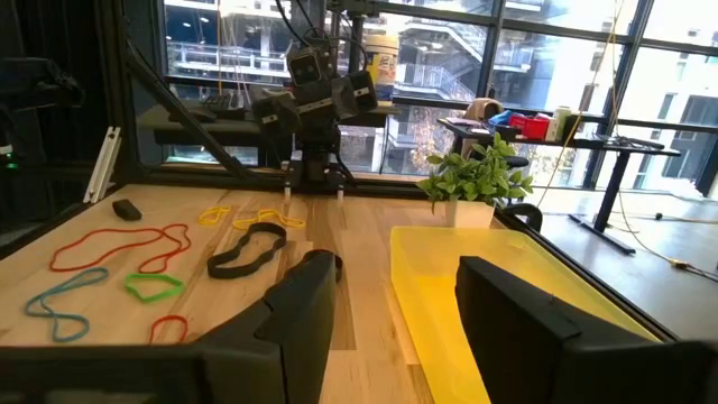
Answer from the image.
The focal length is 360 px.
Measured from the camera, the bin at x=438, y=297 is forty-four centimetres away.
The photo places the surface at x=551, y=79 at a depth of three hundred forty-two centimetres.
From the lens, the surface at x=75, y=164 is about seventy-four centimetres away.
